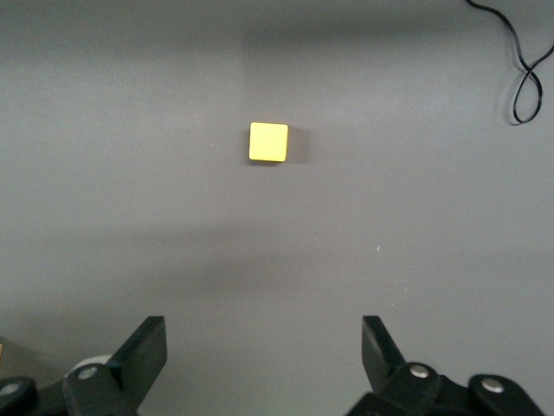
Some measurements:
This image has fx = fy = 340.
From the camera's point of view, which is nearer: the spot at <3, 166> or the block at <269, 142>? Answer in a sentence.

Between the spot at <3, 166> and the block at <269, 142>, the one closer to the camera is the block at <269, 142>.

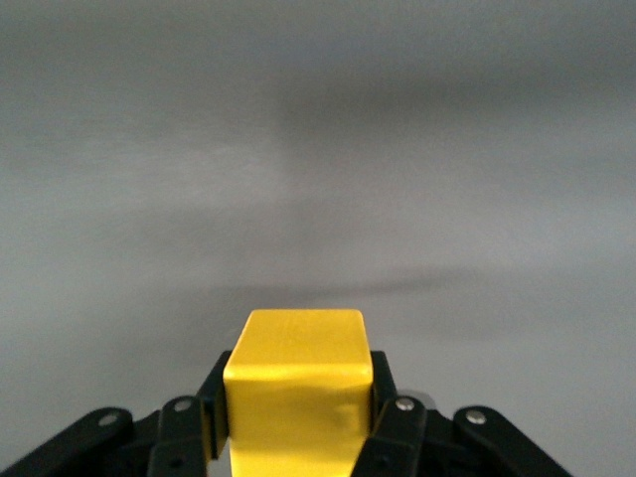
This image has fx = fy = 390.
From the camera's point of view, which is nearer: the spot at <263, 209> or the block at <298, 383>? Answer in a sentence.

Between the spot at <263, 209> and the block at <298, 383>, the one closer to the camera is the block at <298, 383>.

